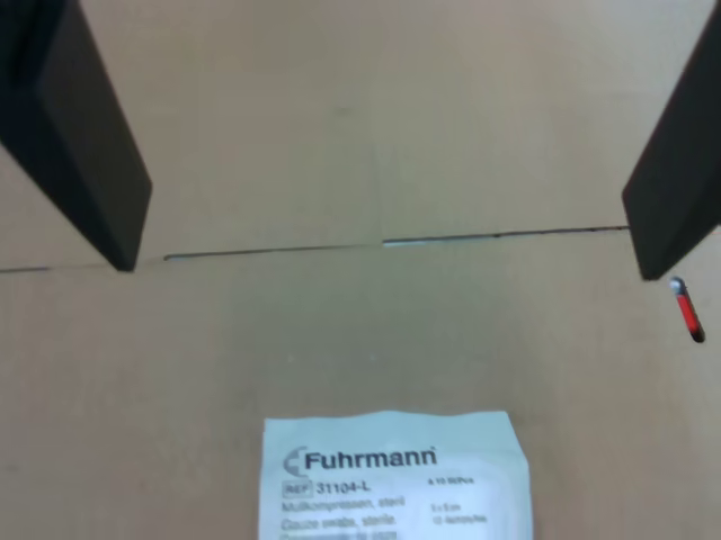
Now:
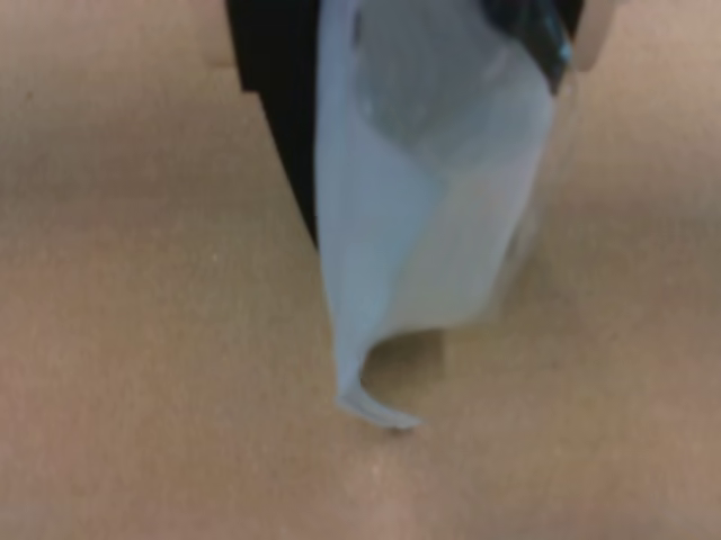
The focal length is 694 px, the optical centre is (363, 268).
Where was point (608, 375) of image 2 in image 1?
out of view
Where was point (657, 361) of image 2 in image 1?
out of view
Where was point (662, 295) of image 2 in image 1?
out of view
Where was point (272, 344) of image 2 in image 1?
out of view
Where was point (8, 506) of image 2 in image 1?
out of view
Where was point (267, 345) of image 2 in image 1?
out of view
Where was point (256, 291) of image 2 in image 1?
out of view
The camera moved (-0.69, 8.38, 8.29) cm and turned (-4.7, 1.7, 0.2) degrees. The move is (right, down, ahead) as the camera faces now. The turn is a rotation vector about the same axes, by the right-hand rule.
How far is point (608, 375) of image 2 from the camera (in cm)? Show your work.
In image 1: out of view, so can't triangulate
Depth by eye ~ 11.9 cm
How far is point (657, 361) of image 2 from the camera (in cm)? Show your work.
In image 1: out of view, so can't triangulate
Depth by eye ~ 12.1 cm
